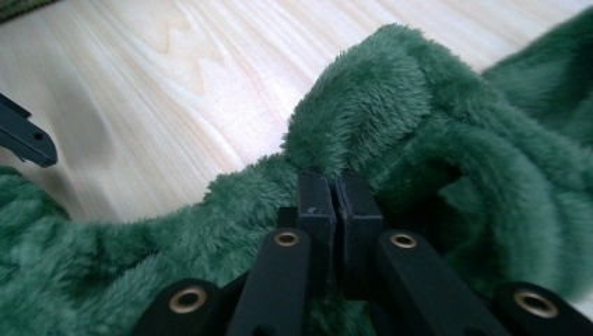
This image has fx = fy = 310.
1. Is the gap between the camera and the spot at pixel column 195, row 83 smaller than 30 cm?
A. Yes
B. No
A
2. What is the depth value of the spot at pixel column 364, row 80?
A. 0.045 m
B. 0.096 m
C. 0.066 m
B
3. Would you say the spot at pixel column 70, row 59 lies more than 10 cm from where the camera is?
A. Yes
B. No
A
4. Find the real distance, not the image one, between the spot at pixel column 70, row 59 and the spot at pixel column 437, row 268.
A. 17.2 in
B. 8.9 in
B
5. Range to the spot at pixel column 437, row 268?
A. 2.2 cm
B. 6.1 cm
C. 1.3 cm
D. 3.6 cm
B
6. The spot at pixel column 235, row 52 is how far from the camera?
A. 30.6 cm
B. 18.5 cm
B
